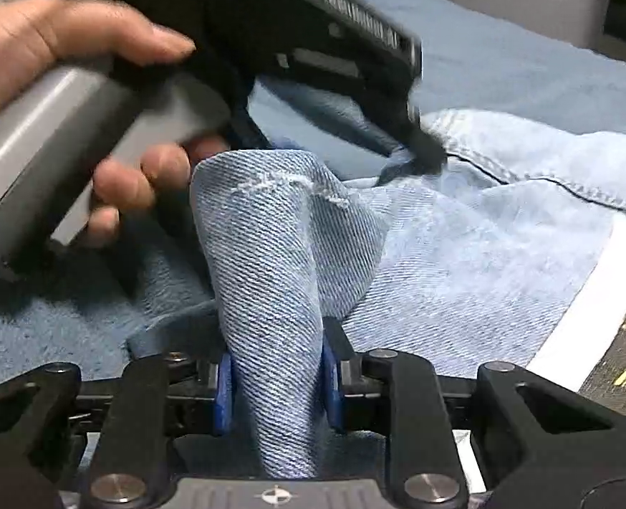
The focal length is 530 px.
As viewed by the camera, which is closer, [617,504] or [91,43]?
[617,504]

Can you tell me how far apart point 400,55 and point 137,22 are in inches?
4.19

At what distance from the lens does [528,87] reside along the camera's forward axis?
0.724 metres

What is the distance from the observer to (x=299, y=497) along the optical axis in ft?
0.209

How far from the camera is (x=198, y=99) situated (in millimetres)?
220

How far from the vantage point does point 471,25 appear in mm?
1026

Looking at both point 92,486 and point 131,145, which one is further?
point 131,145

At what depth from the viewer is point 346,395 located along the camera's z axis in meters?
0.102

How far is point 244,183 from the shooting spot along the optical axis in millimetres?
127

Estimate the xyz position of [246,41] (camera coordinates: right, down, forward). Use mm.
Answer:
(-26, -86, 208)

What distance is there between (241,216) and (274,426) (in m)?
0.049

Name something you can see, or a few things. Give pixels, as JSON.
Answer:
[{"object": "denim jacket", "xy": [522, 235]}]

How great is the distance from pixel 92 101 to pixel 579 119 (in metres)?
0.648

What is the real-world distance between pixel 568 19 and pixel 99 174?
2.356 m

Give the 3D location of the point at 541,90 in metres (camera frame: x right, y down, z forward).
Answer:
(0.339, -0.232, 0.722)

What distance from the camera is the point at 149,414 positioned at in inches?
3.17

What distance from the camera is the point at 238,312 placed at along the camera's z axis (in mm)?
121
